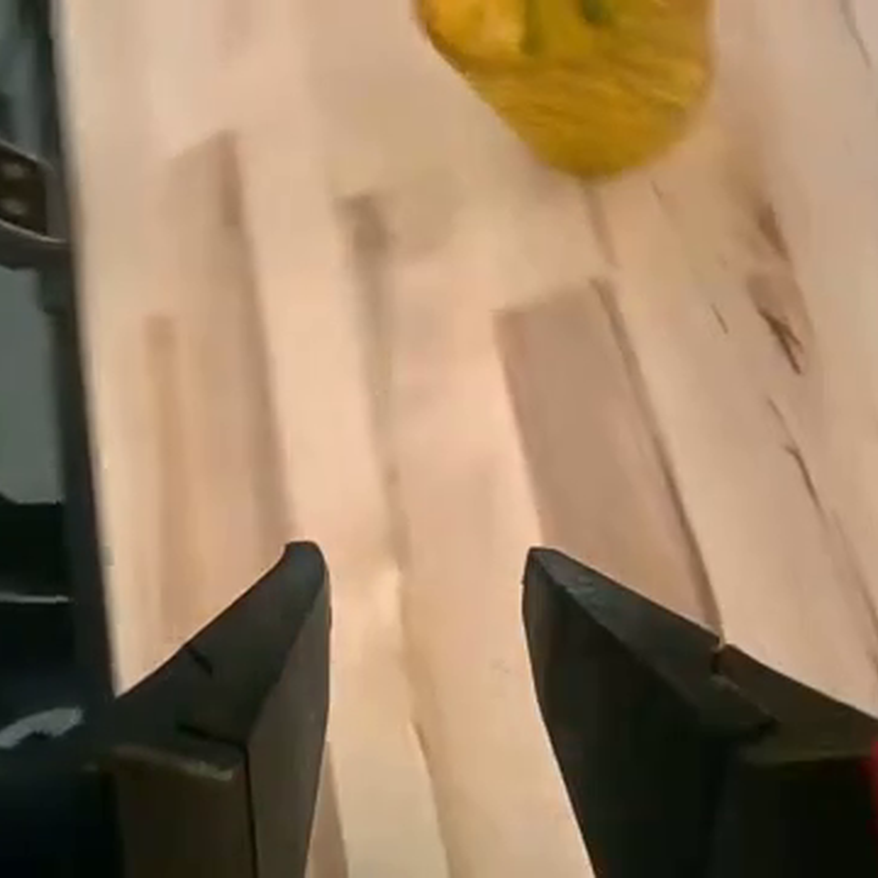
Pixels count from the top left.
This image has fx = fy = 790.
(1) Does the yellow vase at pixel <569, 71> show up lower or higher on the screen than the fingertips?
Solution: The yellow vase at pixel <569, 71> is higher in the photo.
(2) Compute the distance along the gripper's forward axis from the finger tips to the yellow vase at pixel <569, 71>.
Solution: 12.9 cm more.
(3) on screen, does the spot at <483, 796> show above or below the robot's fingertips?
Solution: The spot at <483, 796> appears below the robot's fingertips in the shot.
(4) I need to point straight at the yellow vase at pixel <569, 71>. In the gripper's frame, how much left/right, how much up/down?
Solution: You'd move 4.4 cm right and 7.4 cm up.
